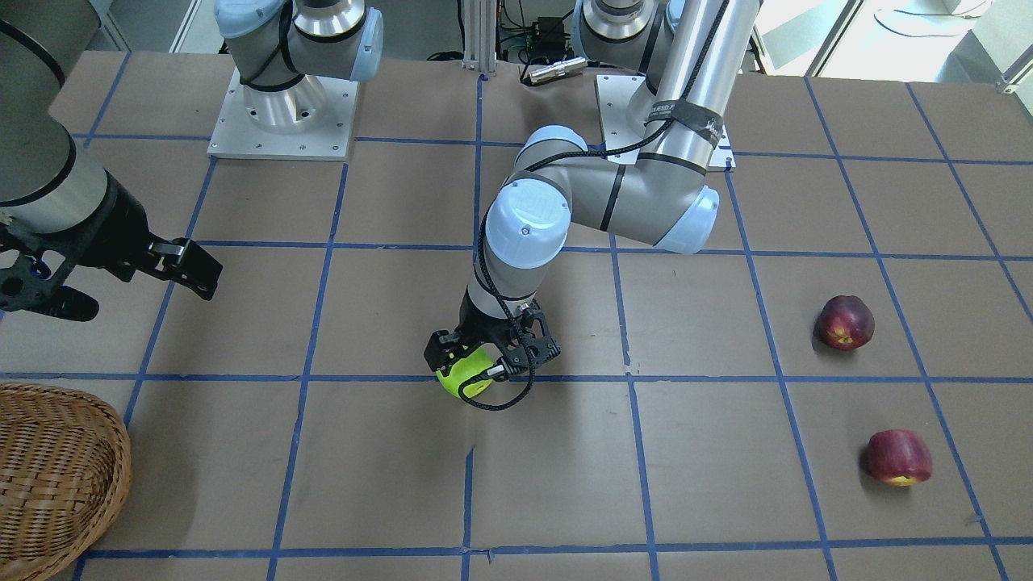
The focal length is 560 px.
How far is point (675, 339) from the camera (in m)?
0.90
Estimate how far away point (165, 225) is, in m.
0.96
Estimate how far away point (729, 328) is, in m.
0.92
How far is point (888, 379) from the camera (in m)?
0.88
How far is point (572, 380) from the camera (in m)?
0.86
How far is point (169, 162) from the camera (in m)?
1.04
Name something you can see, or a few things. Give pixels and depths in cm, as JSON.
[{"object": "aluminium frame post", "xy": [478, 23], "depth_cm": 109.9}]
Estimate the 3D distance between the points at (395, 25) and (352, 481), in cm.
206.5
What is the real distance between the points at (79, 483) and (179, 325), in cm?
24.7
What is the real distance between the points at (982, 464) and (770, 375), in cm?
32.0
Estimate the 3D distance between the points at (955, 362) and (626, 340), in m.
0.53
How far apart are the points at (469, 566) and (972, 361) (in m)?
0.85
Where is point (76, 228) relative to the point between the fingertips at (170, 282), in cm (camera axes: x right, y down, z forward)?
2.0, -3.9, -15.4
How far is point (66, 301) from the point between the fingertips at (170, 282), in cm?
17.4
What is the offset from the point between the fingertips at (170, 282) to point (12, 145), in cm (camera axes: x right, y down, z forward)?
4.6, -8.3, -24.0
